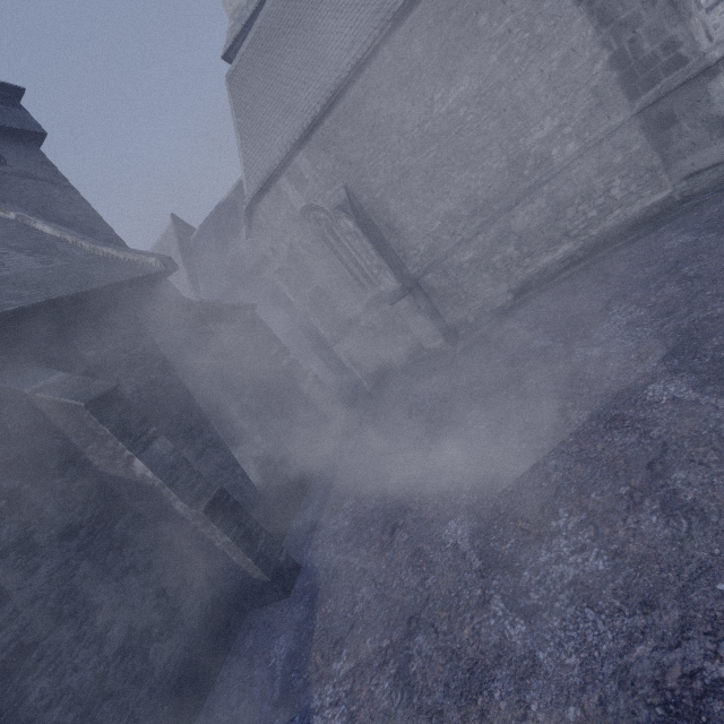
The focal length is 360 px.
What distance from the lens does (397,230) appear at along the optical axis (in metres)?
11.1

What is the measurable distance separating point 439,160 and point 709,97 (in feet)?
17.8

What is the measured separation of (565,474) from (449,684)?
8.86ft

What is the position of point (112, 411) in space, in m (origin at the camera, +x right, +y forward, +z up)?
(-4.13, 6.00, -0.82)

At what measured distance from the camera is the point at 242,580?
6.66 m

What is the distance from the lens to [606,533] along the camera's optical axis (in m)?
3.74

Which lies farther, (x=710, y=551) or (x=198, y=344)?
(x=198, y=344)

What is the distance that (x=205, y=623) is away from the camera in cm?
637

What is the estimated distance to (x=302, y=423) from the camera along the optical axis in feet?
35.2

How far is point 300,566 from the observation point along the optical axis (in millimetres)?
7059

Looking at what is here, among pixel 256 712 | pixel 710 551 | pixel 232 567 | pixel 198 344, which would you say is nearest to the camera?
pixel 710 551

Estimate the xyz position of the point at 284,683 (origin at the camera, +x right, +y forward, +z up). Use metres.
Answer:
(-1.07, 5.00, -4.45)

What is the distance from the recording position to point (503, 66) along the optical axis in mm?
8453

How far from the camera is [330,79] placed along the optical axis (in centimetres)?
990

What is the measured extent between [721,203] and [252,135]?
13.1 meters

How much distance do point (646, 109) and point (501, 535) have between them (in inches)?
370

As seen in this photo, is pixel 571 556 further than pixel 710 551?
Yes

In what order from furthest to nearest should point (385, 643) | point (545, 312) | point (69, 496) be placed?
point (545, 312) > point (69, 496) > point (385, 643)

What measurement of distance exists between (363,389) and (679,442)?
963cm

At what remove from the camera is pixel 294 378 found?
34.8 feet

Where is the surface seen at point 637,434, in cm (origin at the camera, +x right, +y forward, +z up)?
(337, 443, -89)

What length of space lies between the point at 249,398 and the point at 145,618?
17.4 feet
